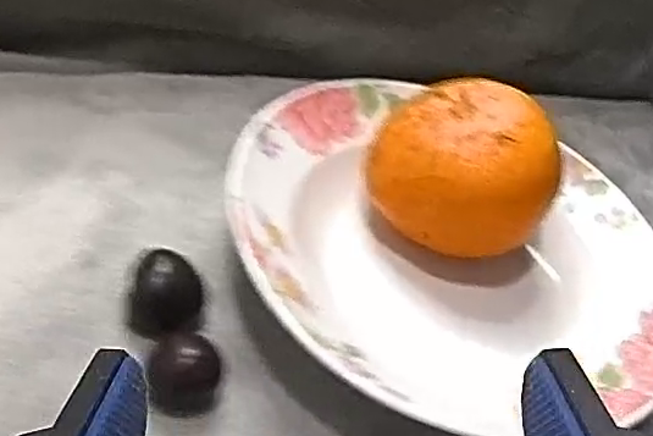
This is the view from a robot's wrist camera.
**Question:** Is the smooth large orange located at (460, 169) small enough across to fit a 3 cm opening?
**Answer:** No.

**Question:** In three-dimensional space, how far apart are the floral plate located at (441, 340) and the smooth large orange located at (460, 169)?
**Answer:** I'd say 6.0 cm.

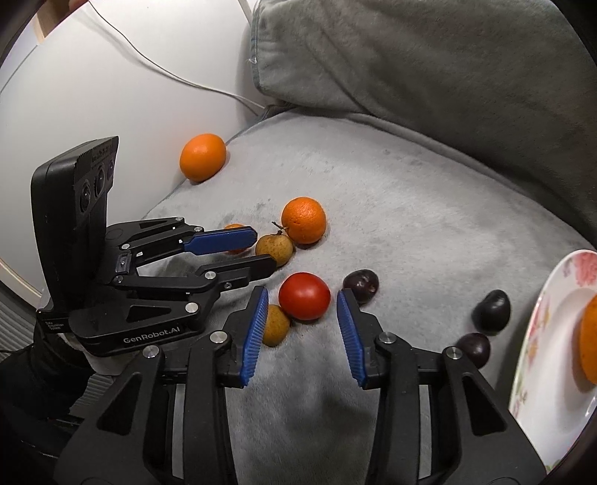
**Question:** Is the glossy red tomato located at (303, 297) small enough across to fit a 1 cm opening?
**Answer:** No.

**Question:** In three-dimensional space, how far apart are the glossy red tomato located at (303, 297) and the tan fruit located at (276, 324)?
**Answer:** I'd say 2.5 cm.

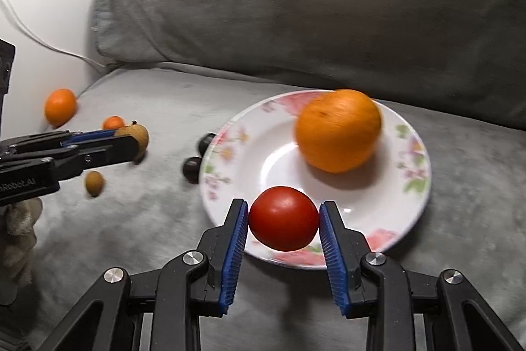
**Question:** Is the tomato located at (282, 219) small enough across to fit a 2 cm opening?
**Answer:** No.

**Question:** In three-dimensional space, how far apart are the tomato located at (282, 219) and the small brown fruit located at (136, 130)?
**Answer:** I'd say 13.1 cm.

